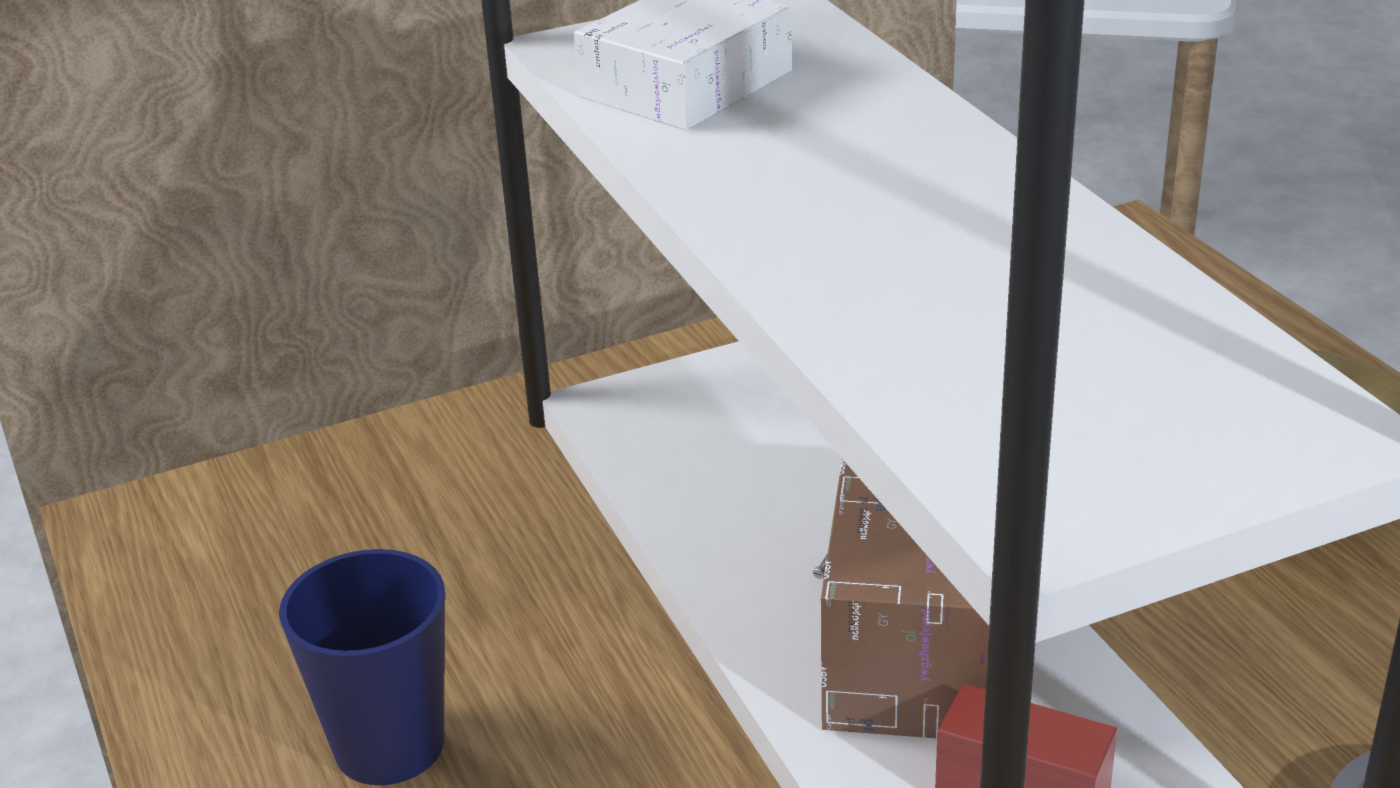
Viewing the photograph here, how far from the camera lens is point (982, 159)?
0.769 meters

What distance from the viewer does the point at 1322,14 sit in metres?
3.074

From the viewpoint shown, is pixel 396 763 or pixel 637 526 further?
pixel 637 526

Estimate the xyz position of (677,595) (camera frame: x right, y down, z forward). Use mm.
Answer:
(-11, 95, 865)

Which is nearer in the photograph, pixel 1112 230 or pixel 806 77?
pixel 1112 230

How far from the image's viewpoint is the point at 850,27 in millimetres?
893

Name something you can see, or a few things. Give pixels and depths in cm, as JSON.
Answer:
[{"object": "box", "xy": [683, 56], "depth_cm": 79.1}]

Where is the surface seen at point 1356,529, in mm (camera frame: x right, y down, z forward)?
(206, 43, 578)

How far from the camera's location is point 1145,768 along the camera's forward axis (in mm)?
760

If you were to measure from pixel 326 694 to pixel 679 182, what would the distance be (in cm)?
25.8

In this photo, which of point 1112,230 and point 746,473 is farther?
point 746,473

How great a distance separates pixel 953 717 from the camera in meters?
0.733

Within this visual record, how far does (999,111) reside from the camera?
2.813 meters

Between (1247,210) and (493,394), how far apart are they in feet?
5.655

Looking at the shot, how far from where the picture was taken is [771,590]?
0.866 meters

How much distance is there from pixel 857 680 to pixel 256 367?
0.646 metres

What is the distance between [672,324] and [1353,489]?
2.875ft

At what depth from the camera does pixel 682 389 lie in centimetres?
101.3
